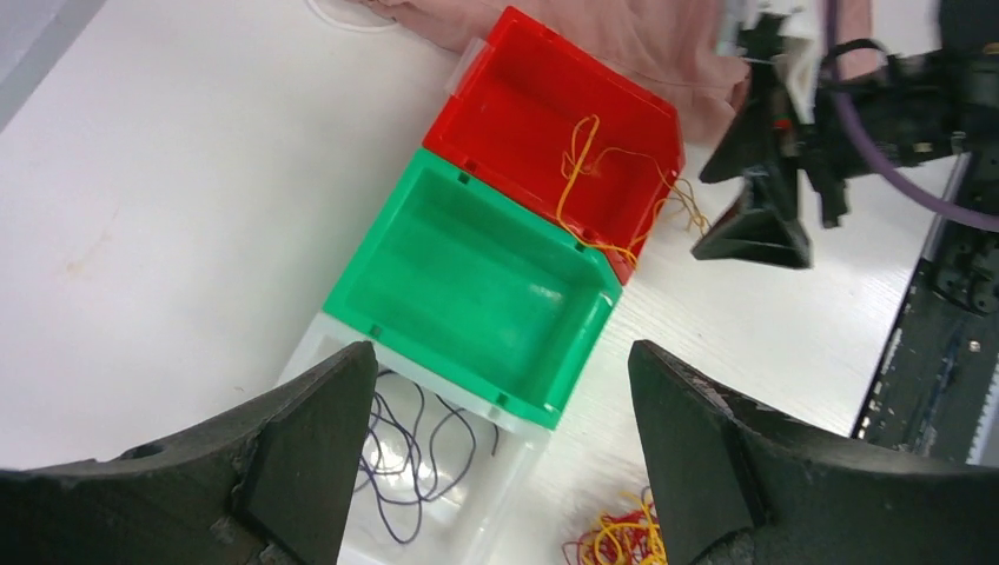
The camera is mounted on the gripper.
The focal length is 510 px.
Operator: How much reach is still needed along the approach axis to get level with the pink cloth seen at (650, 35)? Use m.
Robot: roughly 0.345 m
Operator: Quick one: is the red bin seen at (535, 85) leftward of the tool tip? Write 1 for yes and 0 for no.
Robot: 0
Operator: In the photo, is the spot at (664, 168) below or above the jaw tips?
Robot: above
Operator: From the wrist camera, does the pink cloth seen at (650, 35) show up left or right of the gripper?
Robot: right
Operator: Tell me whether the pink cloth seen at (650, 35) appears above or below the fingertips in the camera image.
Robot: above
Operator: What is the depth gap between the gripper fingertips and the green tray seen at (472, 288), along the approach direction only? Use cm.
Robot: roughly 17.1 cm
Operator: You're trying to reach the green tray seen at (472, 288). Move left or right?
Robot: left
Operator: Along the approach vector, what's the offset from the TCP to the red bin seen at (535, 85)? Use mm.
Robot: roughly 290 mm
